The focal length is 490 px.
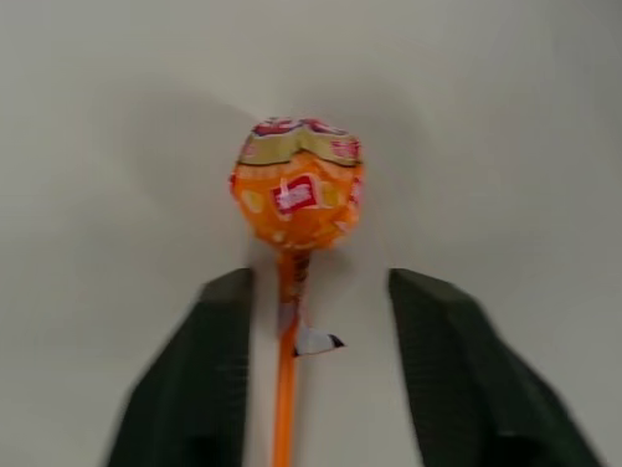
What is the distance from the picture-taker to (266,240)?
0.106 m

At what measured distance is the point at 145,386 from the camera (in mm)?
71

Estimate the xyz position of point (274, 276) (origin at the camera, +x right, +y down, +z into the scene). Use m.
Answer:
(-0.008, 0.009, 0.107)

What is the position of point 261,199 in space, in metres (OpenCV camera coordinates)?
(-0.010, -0.007, 0.097)

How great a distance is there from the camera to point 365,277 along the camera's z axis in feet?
0.359

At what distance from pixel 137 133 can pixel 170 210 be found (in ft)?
0.057

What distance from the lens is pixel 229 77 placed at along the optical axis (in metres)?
0.103

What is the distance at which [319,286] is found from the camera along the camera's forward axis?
0.356ft

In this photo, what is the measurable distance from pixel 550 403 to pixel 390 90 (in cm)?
7.1

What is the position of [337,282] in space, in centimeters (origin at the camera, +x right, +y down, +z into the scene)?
(0.6, 1.1, 10.9)

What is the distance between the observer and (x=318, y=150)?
9.3cm

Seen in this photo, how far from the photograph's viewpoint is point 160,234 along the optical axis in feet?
0.335

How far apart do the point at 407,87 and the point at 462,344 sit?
6.2 cm

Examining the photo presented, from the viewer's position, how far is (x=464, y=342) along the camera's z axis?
73 millimetres

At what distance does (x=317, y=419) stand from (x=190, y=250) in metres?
0.049

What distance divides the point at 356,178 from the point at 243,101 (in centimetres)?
3.0

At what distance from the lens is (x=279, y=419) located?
0.109m

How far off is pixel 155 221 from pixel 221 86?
3.2 centimetres
